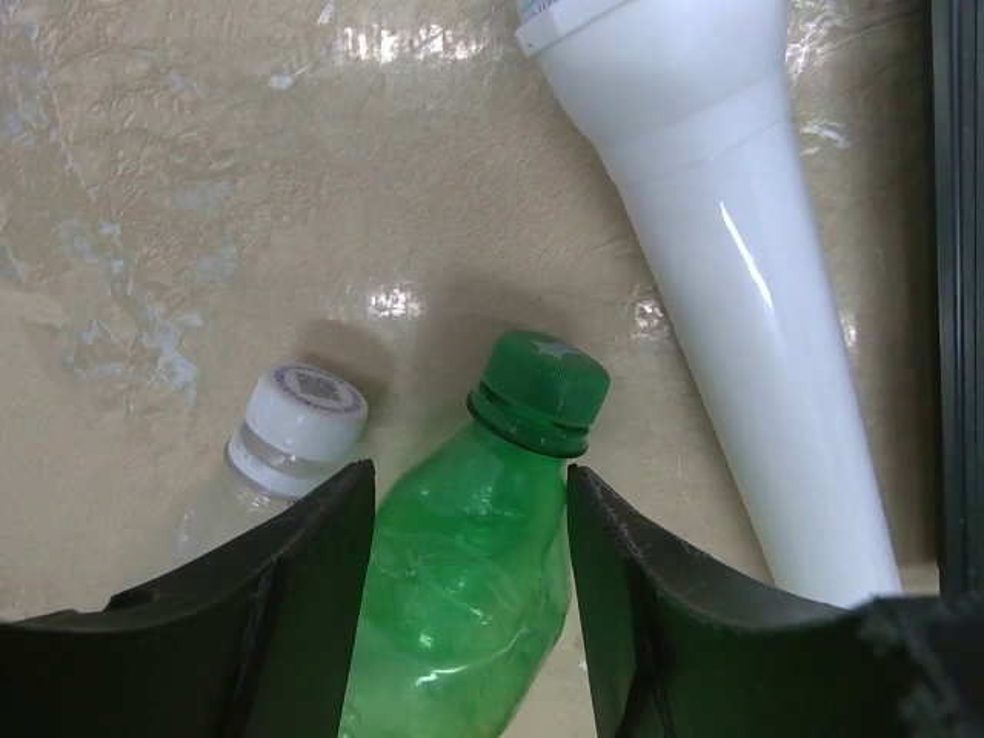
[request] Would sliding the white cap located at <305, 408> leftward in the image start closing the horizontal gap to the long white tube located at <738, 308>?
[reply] No.
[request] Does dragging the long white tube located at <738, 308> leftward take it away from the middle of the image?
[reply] No.
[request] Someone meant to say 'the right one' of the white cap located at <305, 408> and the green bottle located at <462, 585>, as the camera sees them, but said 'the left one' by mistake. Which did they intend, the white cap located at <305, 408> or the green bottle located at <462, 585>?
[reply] The green bottle.
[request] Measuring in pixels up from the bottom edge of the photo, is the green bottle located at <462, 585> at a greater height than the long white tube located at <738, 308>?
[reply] No.
